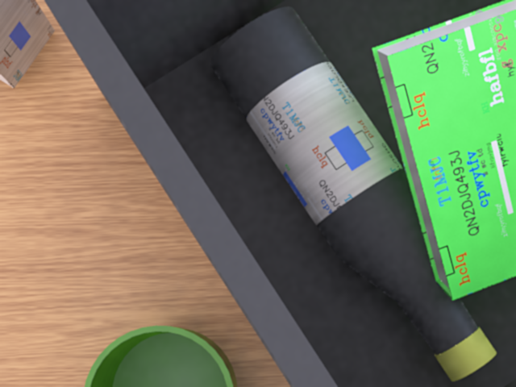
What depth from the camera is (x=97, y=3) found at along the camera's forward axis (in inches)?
17.20

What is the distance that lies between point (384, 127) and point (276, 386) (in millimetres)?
172

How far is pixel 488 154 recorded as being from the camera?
19.06 inches

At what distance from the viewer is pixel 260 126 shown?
544 mm

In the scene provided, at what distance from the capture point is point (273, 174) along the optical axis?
0.58 meters

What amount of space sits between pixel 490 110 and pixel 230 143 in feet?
0.57

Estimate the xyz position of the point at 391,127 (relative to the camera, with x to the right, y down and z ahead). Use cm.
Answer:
(8.3, -4.1, 58.8)

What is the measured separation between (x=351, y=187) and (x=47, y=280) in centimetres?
19.7

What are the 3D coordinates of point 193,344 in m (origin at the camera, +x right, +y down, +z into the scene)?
(-0.038, 0.091, 0.568)

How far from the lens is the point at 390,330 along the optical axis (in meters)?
0.57

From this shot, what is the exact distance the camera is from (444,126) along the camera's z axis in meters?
0.47

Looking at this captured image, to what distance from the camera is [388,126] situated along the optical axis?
0.59m

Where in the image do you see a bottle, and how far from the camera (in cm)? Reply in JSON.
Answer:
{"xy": [343, 176], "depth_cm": 52.3}

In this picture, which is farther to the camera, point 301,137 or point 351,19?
point 351,19

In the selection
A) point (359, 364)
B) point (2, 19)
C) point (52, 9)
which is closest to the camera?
point (52, 9)

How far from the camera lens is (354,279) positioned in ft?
1.88

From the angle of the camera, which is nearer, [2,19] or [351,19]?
[2,19]

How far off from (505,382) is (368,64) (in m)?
0.21
